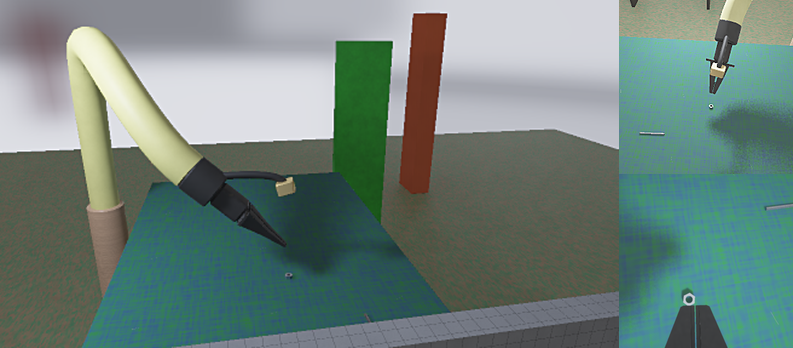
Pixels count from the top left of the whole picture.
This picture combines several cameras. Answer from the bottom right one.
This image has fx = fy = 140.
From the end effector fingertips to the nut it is 7 centimetres.
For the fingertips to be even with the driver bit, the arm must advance 16 centimetres.
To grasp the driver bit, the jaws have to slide right.
